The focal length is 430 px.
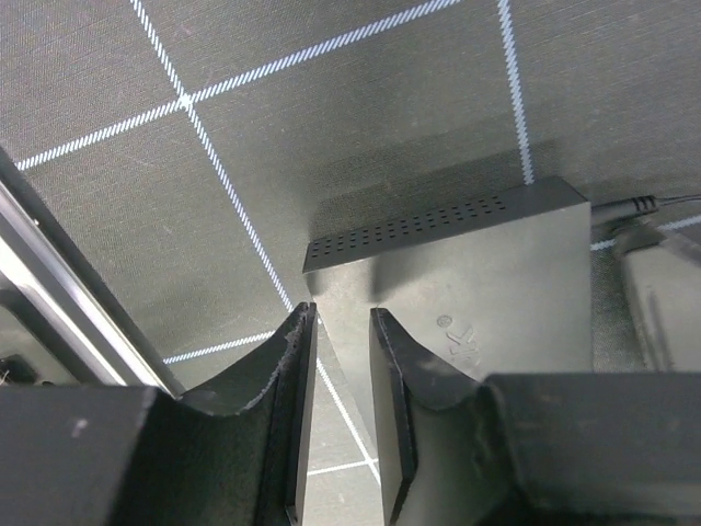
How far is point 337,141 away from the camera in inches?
6.09

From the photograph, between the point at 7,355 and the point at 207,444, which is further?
the point at 7,355

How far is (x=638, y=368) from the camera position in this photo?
205 mm

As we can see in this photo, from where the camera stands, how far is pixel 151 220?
0.172 meters

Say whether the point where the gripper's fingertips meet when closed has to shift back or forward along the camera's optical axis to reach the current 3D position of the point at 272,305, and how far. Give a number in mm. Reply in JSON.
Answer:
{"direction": "forward", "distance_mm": 42}

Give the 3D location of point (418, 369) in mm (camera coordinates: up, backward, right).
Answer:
(-22, -89, 14)

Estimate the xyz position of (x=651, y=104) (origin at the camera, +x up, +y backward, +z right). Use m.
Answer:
(0.055, -0.147, 0.103)

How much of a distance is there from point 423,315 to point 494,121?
0.074m

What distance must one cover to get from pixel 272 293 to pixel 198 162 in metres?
0.062

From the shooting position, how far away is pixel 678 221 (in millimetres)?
167

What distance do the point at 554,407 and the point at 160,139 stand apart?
160mm

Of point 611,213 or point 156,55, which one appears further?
point 611,213

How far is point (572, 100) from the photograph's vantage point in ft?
0.481

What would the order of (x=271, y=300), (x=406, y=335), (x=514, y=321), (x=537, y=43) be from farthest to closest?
(x=271, y=300) → (x=514, y=321) → (x=537, y=43) → (x=406, y=335)

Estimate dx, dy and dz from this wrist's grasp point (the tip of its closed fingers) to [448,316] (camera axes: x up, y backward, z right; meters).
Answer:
(-0.001, -0.010, 0.039)

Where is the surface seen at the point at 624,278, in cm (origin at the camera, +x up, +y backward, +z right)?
(-0.5, -16.1, 10.3)

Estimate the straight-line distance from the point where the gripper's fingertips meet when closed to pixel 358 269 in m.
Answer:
0.018

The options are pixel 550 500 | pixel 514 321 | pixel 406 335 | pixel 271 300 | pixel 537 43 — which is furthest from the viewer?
pixel 271 300

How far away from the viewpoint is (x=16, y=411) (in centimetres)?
3.2

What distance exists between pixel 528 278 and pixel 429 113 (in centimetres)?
6.7

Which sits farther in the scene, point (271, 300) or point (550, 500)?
point (271, 300)

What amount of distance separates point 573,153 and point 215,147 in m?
0.131

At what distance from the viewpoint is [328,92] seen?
5.77 inches

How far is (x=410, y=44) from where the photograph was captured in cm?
13.9

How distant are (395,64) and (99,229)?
0.133 m

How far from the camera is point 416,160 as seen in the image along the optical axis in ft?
0.517

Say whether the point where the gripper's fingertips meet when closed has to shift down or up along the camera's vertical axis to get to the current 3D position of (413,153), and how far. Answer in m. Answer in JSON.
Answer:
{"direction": "up", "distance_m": 0.059}
